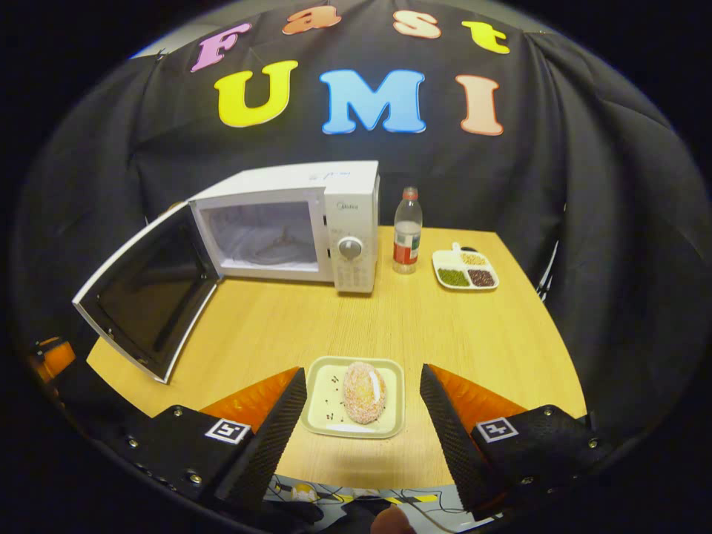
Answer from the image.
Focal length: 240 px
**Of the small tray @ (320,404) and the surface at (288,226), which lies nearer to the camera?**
the small tray @ (320,404)

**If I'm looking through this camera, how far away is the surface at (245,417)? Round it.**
8 centimeters

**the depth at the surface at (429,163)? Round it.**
71 centimeters

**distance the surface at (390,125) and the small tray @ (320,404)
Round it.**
85 centimeters

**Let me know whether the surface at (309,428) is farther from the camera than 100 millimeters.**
yes

